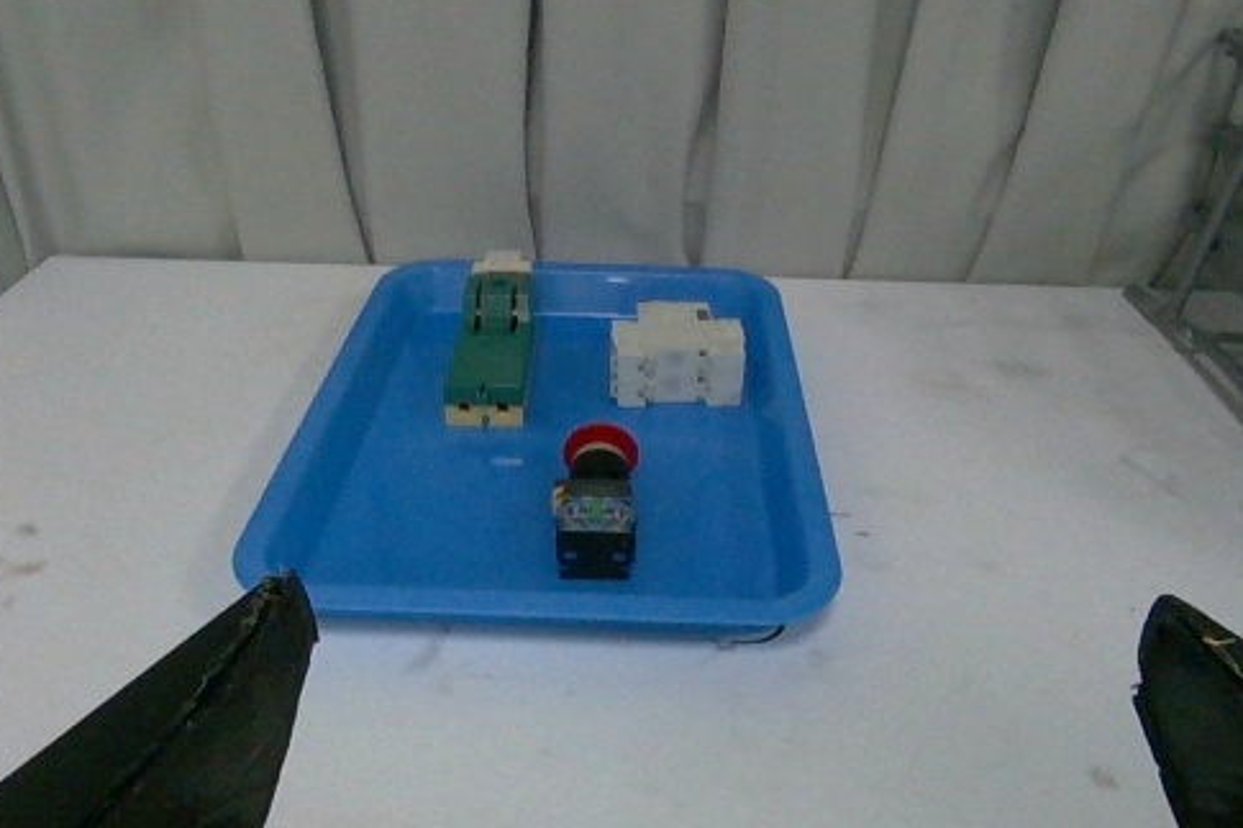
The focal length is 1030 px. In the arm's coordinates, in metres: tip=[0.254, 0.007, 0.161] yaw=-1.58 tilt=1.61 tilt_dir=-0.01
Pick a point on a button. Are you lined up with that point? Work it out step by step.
Button: at (600, 501)
Going straight down, the gripper lands: below the picture
Error right in the picture ~ -0.012 m
Error up in the picture ~ 0.315 m
Picture right, in the arm's axes = (cos(yaw), sin(yaw)) = (cos(-1.58), sin(-1.58)) = (-0.009, -1.000)
Picture up, in the arm's axes = (-sin(yaw), cos(yaw)) = (1.000, -0.009)
Move = error right * picture right + error up * picture up = -0.012 * (-0.009, -1.000) + 0.315 * (1.000, -0.009) = (0.315, 0.009) m
Goal = tip + move = (0.254, 0.007) + (0.315, 0.009) = (0.569, 0.016) m
Length of the move = sqrt(0.315**2 + 0.009**2) = 0.315 m
Lined up (within 0.02 m)? 0.315 >= 0.02, so no
